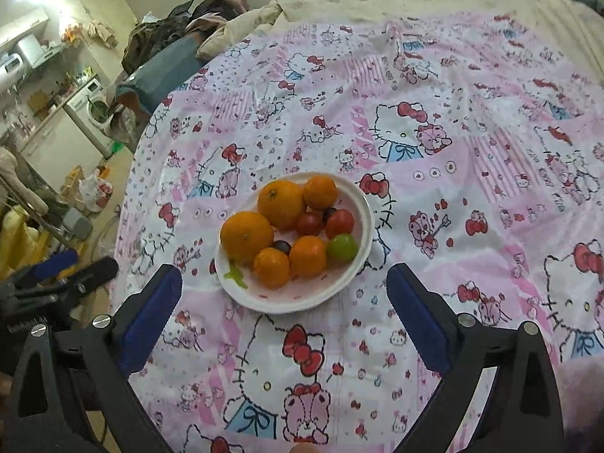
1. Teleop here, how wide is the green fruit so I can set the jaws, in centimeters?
3.3 cm
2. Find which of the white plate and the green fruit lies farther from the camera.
the white plate
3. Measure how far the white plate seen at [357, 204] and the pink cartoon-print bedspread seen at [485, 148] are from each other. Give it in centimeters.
19.4 cm
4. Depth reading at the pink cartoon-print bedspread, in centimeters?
26.4 cm
